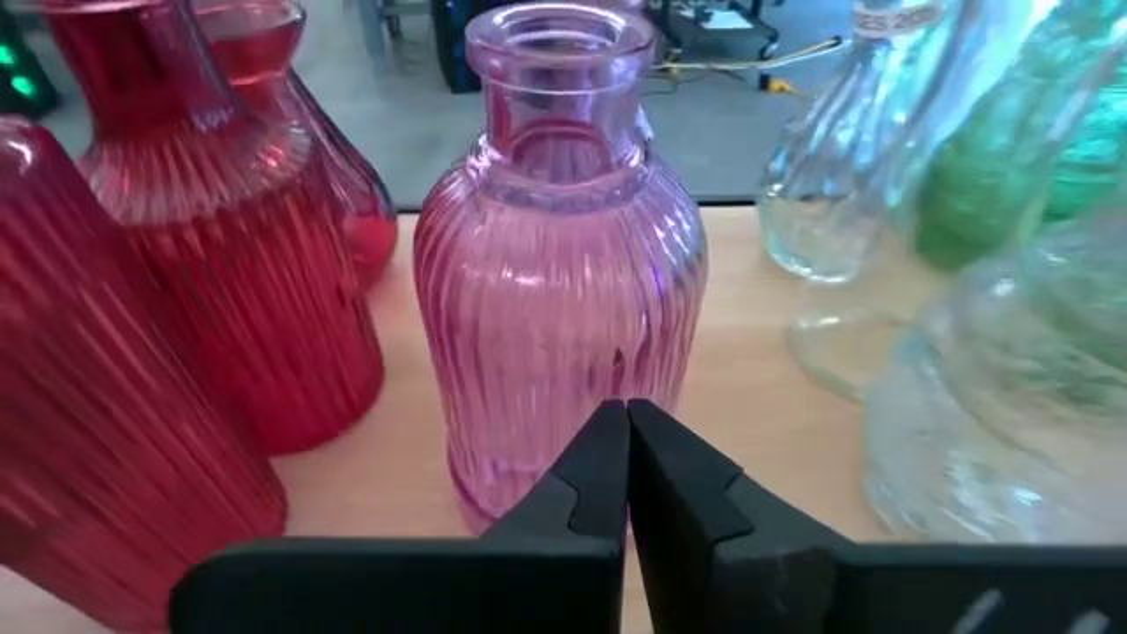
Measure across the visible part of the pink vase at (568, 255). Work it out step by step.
Physical size ≈ 5.9 cm
Edges: (417, 284), (702, 230)
Size in pixels = √((702 - 417)² + (284 - 230)²) = 290 px
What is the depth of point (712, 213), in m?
0.282
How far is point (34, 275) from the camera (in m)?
0.094
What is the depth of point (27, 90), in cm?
233.2
